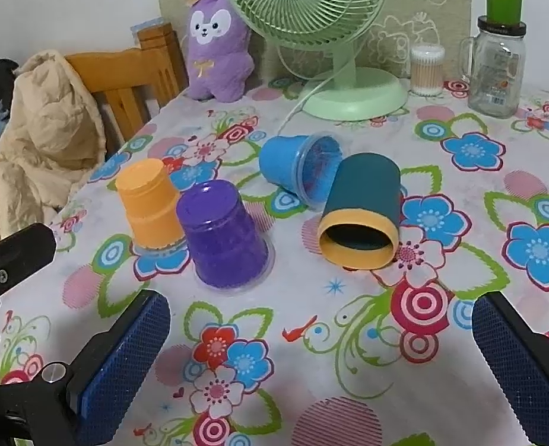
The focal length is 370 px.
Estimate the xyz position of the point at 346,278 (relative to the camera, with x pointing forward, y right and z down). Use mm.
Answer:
(302, 60, 47)

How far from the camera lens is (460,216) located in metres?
0.325

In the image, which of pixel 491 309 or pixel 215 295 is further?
pixel 215 295

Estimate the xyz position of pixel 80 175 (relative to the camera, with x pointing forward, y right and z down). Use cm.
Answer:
(78.2, -46.8, -10.1)

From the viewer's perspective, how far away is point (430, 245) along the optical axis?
1.010 ft

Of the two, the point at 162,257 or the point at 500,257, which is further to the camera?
the point at 162,257

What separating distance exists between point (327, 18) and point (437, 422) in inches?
16.40

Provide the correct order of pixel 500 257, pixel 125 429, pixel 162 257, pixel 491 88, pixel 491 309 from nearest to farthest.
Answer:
pixel 491 309, pixel 125 429, pixel 500 257, pixel 162 257, pixel 491 88

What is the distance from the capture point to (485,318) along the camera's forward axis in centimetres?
9.8

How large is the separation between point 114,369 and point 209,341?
209mm

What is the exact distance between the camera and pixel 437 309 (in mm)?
261

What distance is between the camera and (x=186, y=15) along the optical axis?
0.631 meters

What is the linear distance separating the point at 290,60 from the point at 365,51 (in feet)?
0.473

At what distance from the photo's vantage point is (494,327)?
9.1cm

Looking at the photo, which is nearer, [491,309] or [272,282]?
[491,309]

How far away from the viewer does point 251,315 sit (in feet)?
0.968

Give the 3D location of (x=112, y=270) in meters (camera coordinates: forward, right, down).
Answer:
(0.362, -0.174, 0.053)

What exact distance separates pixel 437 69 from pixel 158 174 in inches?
17.15

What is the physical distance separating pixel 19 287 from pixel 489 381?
48.8 cm

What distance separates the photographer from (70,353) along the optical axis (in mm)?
290

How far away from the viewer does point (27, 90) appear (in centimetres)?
64.8

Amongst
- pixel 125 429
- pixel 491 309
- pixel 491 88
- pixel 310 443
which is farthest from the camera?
pixel 491 88

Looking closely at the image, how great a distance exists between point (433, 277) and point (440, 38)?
0.451m
